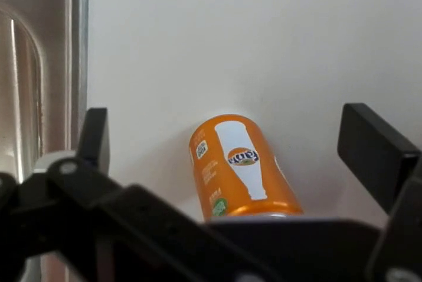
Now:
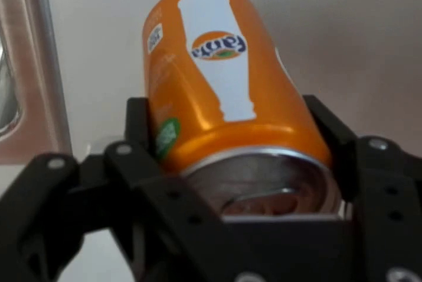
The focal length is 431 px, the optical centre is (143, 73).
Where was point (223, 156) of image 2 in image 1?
out of view
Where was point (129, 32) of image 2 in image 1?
hidden
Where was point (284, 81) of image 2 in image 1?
moved
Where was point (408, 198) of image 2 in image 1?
on the gripper
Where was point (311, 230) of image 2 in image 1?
on the gripper
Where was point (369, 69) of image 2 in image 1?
hidden
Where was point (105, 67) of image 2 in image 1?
hidden
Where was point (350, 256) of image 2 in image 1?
on the gripper
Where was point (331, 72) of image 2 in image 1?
hidden
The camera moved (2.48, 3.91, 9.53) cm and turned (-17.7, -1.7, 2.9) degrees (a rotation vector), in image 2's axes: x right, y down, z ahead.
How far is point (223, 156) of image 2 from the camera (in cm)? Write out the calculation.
Match in image 1: out of view, so can't triangulate
Depth: about 12.2 cm
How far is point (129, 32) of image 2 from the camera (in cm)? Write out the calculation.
Match in image 1: hidden, so can't triangulate
Depth: about 28.8 cm
